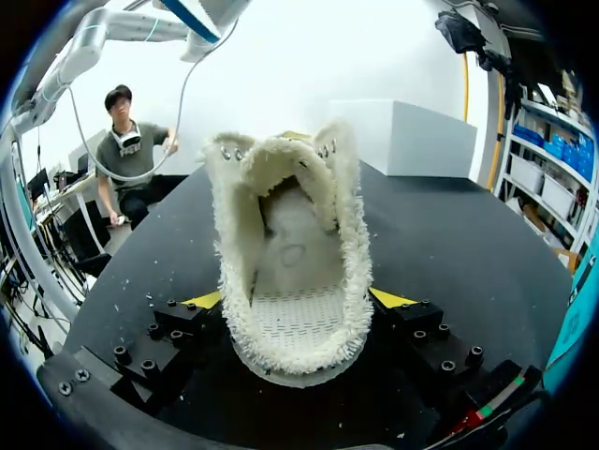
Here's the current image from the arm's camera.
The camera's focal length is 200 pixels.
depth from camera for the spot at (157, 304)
11.2 centimetres

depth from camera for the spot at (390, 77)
117.8 centimetres

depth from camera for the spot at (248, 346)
6.4 centimetres

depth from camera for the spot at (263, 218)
14.3 centimetres

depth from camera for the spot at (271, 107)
131.2 centimetres

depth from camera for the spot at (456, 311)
10.1 centimetres

